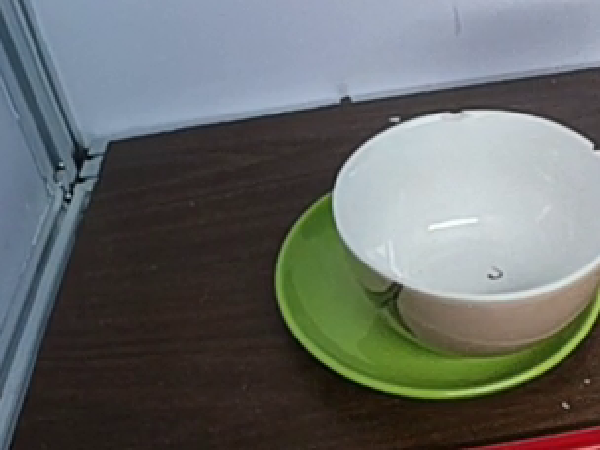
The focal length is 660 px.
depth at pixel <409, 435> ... 9.9 inches
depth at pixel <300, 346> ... 11.7 inches
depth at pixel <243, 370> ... 11.4 inches
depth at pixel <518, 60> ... 18.9 inches
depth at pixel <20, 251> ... 16.4 inches
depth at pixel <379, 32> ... 18.3 inches
